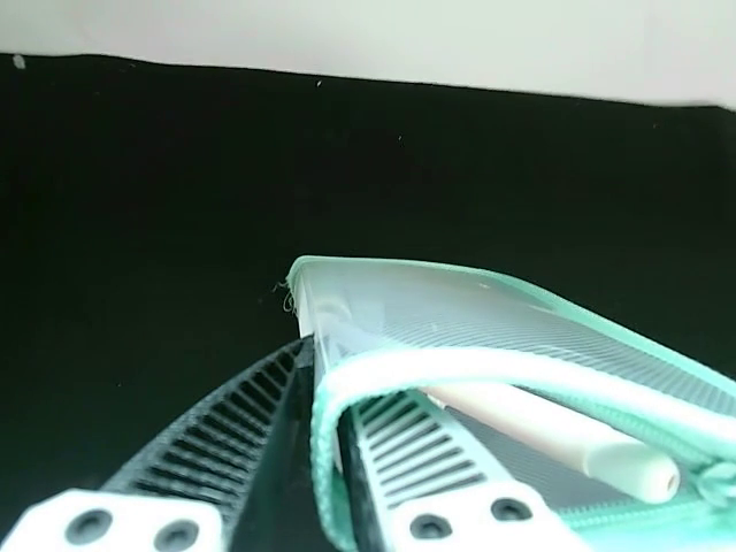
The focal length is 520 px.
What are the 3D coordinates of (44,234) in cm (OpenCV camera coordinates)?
(-18.2, -2.1, 29.3)

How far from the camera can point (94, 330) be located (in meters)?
0.278

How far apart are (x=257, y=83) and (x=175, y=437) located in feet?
0.939

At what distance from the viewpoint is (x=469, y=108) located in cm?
33.8

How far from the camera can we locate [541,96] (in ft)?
1.133

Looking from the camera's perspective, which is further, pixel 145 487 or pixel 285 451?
pixel 285 451

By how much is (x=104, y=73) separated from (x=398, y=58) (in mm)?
187

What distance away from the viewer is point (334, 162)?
1.047 ft

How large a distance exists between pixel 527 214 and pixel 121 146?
9.78 inches

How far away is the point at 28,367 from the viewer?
10.64 inches

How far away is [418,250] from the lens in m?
0.305

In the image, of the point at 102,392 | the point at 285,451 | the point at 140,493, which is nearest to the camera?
the point at 140,493

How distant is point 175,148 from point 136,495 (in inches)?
10.68

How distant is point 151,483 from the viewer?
81 mm

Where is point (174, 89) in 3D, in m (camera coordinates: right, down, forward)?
(-0.121, -0.114, 0.327)

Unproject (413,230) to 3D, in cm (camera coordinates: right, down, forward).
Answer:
(2.7, -2.5, 30.9)

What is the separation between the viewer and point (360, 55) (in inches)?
13.49

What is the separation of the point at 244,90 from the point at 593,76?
9.21 inches

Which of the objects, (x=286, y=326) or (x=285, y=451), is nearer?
(x=285, y=451)

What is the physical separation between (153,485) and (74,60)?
0.336 metres

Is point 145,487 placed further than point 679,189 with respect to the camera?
No

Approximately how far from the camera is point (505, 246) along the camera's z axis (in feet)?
1.019

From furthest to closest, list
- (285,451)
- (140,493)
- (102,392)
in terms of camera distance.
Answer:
(102,392), (285,451), (140,493)
